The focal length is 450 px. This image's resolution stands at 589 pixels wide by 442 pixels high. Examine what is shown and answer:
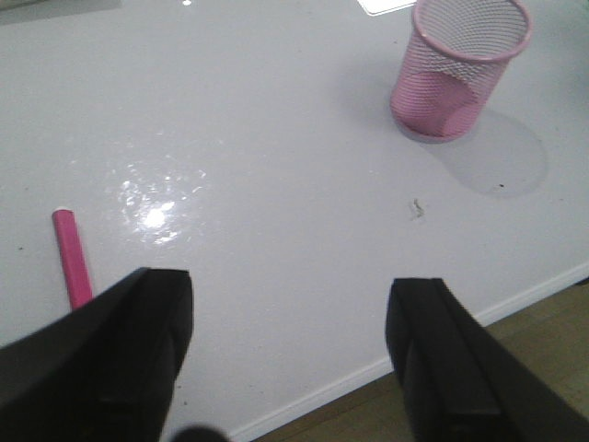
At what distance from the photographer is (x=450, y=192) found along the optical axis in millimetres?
377

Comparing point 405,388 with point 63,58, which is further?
point 63,58

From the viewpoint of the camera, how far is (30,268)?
0.343 metres

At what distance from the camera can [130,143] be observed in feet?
1.310

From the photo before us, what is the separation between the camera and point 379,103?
42.3 cm

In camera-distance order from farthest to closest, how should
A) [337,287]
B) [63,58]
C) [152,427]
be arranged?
[63,58] → [337,287] → [152,427]

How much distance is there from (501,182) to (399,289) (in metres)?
0.316

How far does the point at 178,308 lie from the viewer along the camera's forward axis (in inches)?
3.84

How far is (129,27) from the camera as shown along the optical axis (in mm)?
470

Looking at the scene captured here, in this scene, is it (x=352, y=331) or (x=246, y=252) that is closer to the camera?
(x=352, y=331)

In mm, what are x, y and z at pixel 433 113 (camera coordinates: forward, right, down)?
(377, 116, -72)

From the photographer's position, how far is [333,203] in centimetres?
37.1

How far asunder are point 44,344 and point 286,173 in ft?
1.030

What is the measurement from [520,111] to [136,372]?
429 millimetres

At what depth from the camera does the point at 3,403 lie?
0.061m

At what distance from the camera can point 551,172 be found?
1.270 feet

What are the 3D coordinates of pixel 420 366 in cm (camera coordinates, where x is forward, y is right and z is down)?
(8.6, 2.4, 3.1)

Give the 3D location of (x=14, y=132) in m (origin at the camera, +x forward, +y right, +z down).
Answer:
(0.404, -0.250, -0.061)

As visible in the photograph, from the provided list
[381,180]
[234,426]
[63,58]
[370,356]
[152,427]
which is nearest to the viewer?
[152,427]

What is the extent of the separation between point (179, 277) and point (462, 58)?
277mm

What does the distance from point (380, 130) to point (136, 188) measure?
21.8cm

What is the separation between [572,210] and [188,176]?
0.318m
